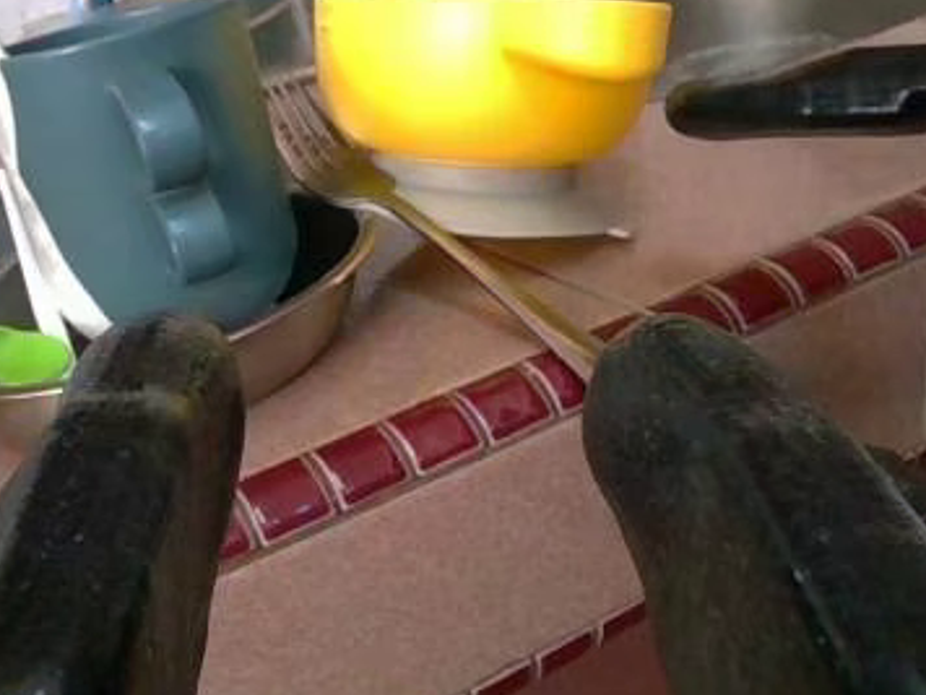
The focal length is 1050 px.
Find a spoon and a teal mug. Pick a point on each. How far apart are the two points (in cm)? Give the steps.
Spoon: at (11, 357), depth ≈ 29.6 cm
Teal mug: at (144, 144), depth ≈ 24.8 cm
Offset in the image plane ≈ 7.1 cm
Depth offset = 29.6 − 24.8 = 4.8 cm
Straight-line distance = √(offset in the image plane² + depth offset²) = √(7.1² + 4.8²) = 8.6 cm
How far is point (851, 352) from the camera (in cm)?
28.5
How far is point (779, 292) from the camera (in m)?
0.275
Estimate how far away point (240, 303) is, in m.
0.292
